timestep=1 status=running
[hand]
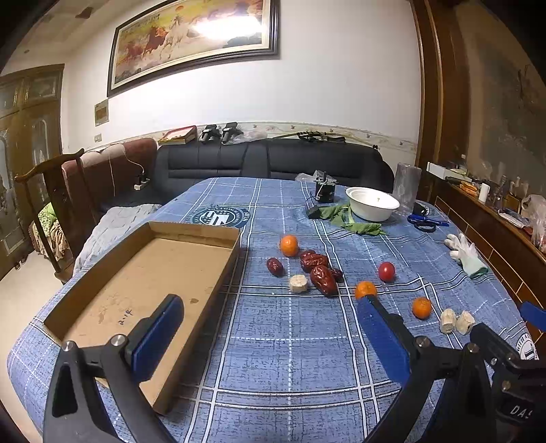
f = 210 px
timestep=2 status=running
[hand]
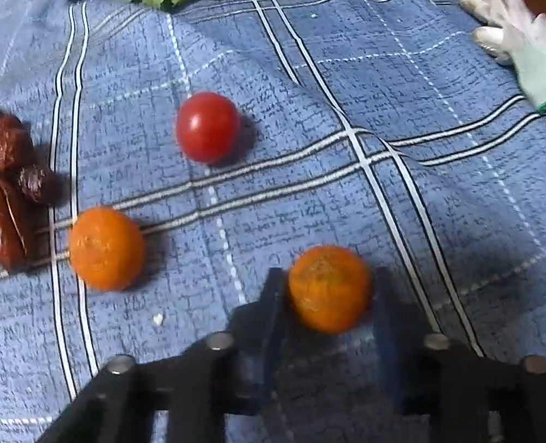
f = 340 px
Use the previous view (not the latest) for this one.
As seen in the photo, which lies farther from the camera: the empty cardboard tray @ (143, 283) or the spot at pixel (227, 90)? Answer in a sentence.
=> Of the empty cardboard tray @ (143, 283) and the spot at pixel (227, 90), the one with the larger depth is the spot at pixel (227, 90).
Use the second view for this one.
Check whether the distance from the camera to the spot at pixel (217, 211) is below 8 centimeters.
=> No
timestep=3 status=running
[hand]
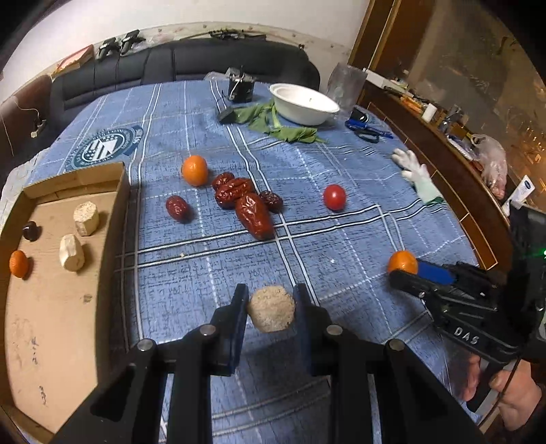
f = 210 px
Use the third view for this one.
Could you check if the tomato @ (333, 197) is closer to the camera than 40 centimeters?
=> Yes
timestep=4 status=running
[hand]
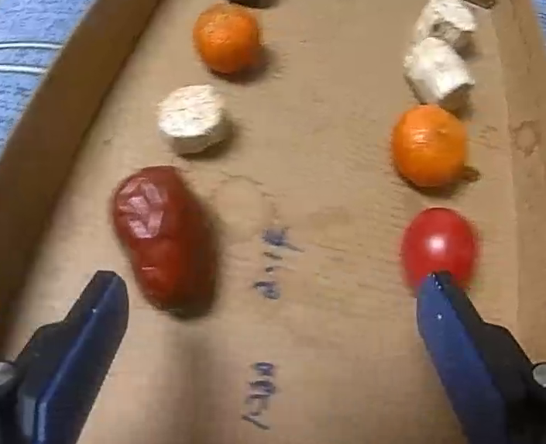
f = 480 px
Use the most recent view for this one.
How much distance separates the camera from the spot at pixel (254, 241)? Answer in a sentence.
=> The spot at pixel (254, 241) sits 17.0 centimeters from the camera.
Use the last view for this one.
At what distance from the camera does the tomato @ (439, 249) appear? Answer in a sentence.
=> The depth of the tomato @ (439, 249) is 15.2 centimeters.
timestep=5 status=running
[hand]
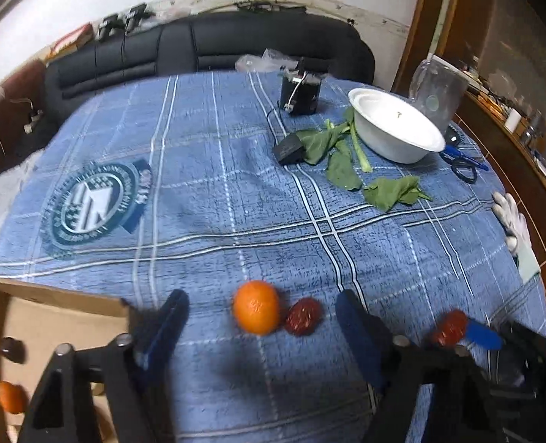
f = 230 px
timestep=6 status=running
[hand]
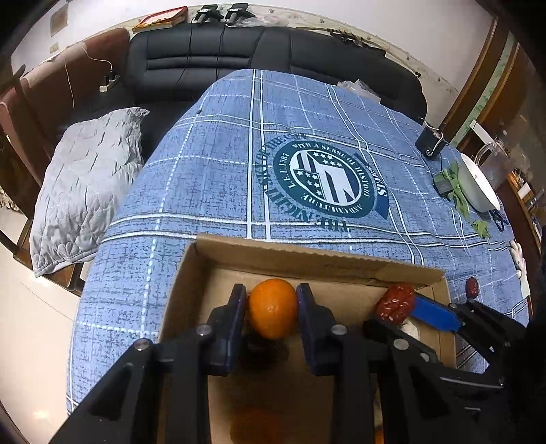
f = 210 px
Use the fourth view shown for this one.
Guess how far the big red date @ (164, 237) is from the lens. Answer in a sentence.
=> The camera sees the big red date @ (164, 237) at a depth of 14.2 centimeters.
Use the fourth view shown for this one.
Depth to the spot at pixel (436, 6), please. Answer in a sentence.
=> Along the camera's viewing axis, the spot at pixel (436, 6) is 20.9 centimeters out.
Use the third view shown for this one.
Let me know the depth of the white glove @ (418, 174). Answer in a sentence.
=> The white glove @ (418, 174) is at a depth of 32.1 centimeters.
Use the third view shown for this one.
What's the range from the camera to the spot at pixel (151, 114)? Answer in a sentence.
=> The picture puts the spot at pixel (151, 114) at a depth of 30.9 centimeters.
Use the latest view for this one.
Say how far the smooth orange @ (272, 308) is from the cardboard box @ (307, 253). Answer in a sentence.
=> The real-world distance between the smooth orange @ (272, 308) and the cardboard box @ (307, 253) is approximately 3.6 centimeters.
